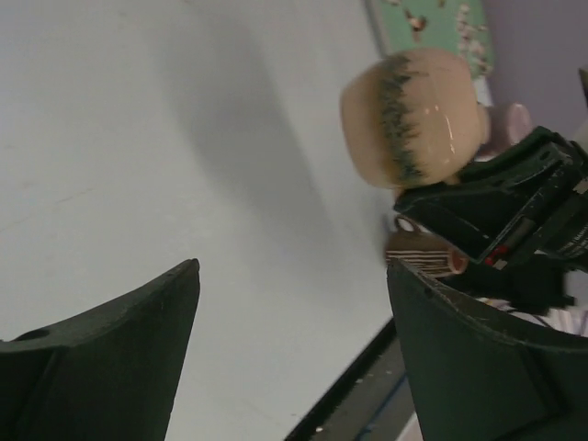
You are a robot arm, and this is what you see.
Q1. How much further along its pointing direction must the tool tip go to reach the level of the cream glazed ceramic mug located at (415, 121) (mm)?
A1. 118 mm

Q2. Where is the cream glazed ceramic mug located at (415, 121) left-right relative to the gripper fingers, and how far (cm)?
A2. 8.0 cm to the right

